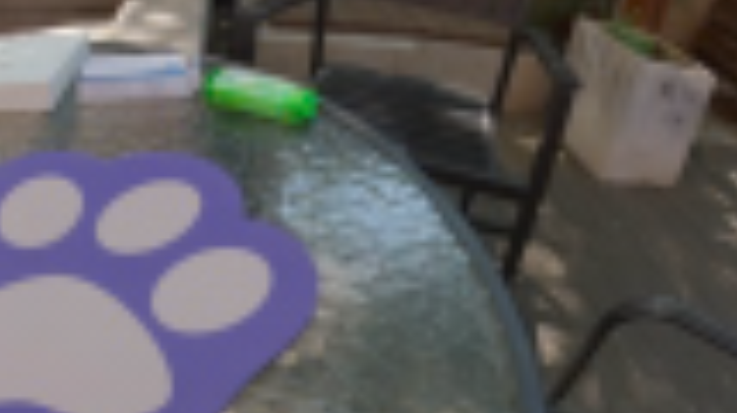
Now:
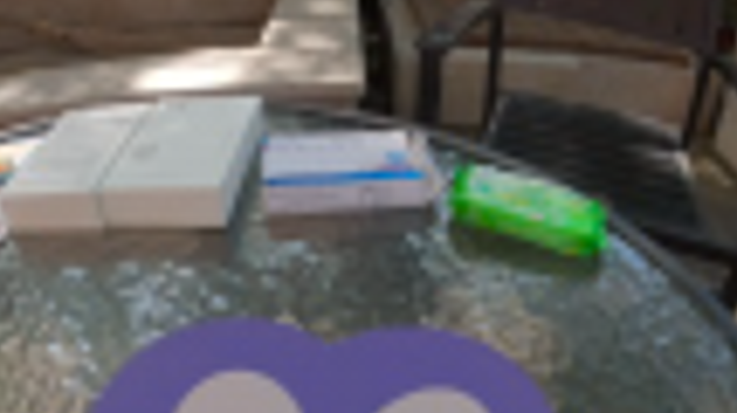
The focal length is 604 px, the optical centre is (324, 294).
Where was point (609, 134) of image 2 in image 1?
[417, 98]
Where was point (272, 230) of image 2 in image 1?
[84, 112]
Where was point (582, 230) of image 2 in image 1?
[294, 103]
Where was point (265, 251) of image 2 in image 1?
[76, 121]
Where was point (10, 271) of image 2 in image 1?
out of view
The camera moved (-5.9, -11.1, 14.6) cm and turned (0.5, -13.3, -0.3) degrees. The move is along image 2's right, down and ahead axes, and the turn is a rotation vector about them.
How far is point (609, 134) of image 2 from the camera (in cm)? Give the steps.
In image 1: (417, 98)
Lens distortion: too large to triangulate
Depth by eye ≈ 105.8 cm
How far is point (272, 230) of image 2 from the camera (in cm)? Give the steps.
In image 1: (84, 112)
Lens distortion: too large to triangulate
Depth by eye ≈ 33.9 cm
